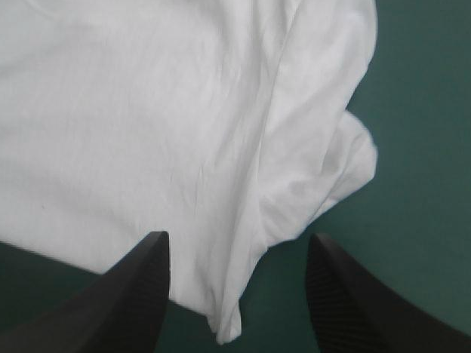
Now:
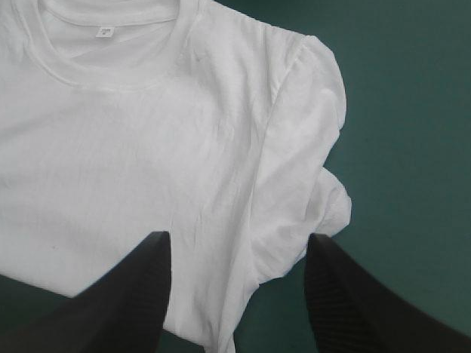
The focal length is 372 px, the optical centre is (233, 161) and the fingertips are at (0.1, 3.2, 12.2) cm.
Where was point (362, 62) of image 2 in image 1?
out of view
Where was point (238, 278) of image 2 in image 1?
[244, 241]
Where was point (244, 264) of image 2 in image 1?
[251, 225]
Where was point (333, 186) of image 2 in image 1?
[356, 133]
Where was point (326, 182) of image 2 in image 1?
[348, 128]
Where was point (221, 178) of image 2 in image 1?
[225, 126]
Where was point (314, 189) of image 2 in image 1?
[334, 136]
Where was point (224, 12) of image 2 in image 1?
out of view
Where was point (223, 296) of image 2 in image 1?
[227, 261]
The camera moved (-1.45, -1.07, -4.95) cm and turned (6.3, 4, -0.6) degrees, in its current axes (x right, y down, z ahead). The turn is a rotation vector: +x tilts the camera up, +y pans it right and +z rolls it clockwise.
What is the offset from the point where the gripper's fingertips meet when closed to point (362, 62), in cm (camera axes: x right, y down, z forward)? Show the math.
In image 1: out of view, so can't triangulate
Estimated depth ≈ 33.5 cm
Right of the camera ≈ 11.5 cm
Down from the camera ≈ -8.8 cm
From the fingertips = (right, down, depth) - fingertips = (11.5, -8.8, 33.5) - (0.1, 3.2, 12.2) = (11.4, -12.0, 21.3) cm
Between the fingers? no
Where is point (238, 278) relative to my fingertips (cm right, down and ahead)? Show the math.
In image 1: (244, 241)
Lens distortion: small
Without the rotation = (244, 241) rotated by (-6.3, -4, 0.6) degrees = (217, 285)
Parallax in x = 217 - 238 = -21 px
Pixels from centre = 217 - 233 = -16 px
Depth = (focal length · move right - pixels from centre · move ahead) / parallax = (372 · (-1.45) - (-16) · (-4.95)) / (-21) = (-539.4 - 79.2) / (-21) = -618.6 / (-21) = 29.5 cm
Right of the camera = (x - centre x) · depth / focal length = (238 - 233) · 29.5 / 372 = 0.4 cm
Down from the camera = (y - centre y) · depth / focal length = (278 - 161) · 29.5 / 372 = 9.3 cm
From the fingertips = (right, down, depth) - fingertips = (0.4, 9.3, 29.5) - (0.1, 3.2, 12.2) = (0.3, 6.1, 17.3) cm
Between the fingers? no
